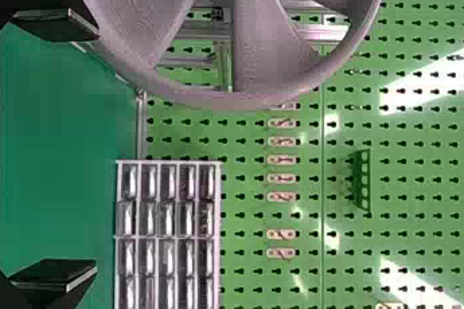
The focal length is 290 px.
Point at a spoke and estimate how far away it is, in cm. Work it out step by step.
Position in the image: (273, 55)
Edges: (233, 39), (300, 36)
Size in the image = √((300 - 233)² + (39 - 36)²) = 67 px
True size ≈ 6.4 cm
Depth = focal length · true size / size in the image = 290 · 6.4 / 67 = 27.7 cm
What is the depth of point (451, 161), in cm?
81.6
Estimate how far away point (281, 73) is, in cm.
27.3
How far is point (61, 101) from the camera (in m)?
0.429
